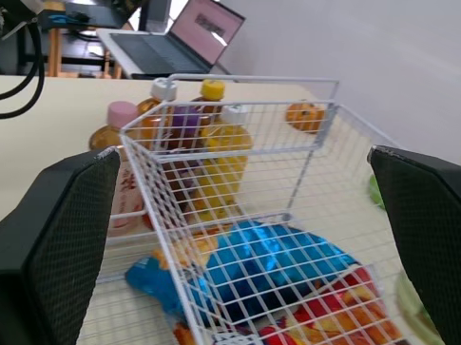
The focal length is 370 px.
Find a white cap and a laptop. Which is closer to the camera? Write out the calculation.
White cap: pixel (233, 114), depth ≈ 41.3 cm
Laptop: pixel (205, 26), depth ≈ 120.1 cm
Comparison: 41.3 < 120.1
Answer: white cap
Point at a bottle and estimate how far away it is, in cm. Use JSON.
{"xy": [127, 201], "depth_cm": 39.6}
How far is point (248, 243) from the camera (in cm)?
31.6
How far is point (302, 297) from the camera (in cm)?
31.5
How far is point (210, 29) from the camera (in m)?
1.185
